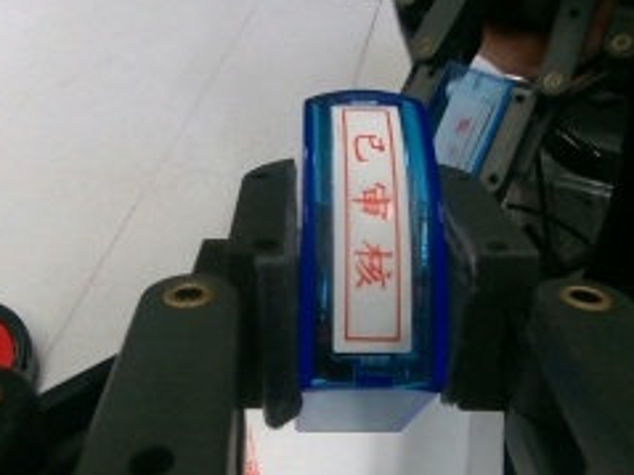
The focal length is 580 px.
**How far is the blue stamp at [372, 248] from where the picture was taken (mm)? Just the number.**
96

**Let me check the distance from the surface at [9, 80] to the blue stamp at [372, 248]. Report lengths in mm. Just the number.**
349

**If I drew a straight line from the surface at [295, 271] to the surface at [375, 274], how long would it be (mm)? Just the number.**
14

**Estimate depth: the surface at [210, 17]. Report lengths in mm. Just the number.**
437

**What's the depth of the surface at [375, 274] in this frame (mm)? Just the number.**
95

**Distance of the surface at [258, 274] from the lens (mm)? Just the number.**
86

